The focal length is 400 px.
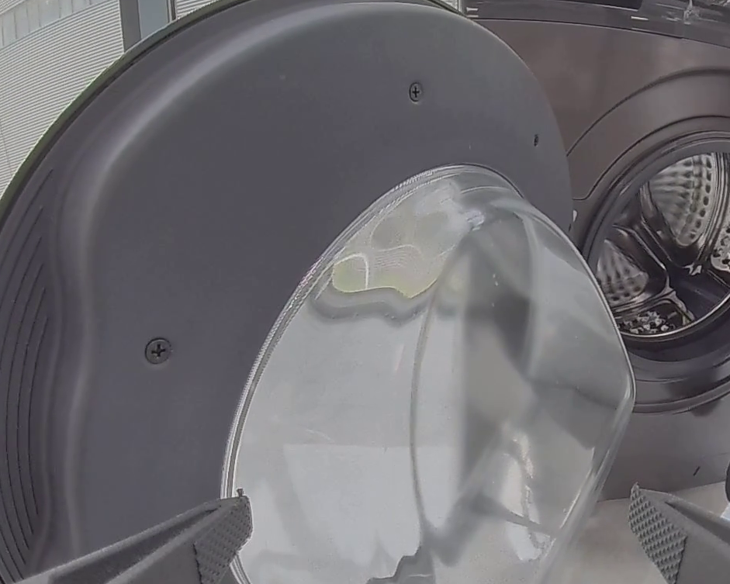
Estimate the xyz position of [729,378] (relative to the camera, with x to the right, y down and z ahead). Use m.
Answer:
(0.528, 0.129, 0.435)

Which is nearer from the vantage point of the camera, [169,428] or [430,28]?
[169,428]

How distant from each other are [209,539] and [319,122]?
0.119 meters

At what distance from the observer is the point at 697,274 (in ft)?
2.101

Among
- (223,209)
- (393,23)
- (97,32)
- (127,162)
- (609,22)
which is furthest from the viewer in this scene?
(97,32)

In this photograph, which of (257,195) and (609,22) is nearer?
(257,195)

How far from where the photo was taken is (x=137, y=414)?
105 mm

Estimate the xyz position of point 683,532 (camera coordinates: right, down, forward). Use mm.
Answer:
(66, 52, 61)

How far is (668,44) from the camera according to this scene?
10.87 inches

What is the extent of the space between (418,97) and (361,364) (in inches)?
4.32

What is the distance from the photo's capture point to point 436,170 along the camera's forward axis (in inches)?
6.84

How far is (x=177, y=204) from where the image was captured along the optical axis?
0.329 feet

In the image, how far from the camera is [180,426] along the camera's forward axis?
116 millimetres

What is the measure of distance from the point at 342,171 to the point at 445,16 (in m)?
0.086

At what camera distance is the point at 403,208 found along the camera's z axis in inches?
6.45

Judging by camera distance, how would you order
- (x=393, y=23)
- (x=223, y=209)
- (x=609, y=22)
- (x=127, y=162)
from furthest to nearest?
1. (x=609, y=22)
2. (x=393, y=23)
3. (x=223, y=209)
4. (x=127, y=162)

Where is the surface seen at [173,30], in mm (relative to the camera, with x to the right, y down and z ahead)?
(-59, -77, 104)

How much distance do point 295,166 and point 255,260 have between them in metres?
0.031

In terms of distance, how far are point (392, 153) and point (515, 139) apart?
107 millimetres

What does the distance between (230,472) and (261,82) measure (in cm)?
12.6

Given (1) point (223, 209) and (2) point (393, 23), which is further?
(2) point (393, 23)

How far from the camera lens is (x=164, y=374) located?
0.109 m

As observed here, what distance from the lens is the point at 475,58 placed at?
168 millimetres
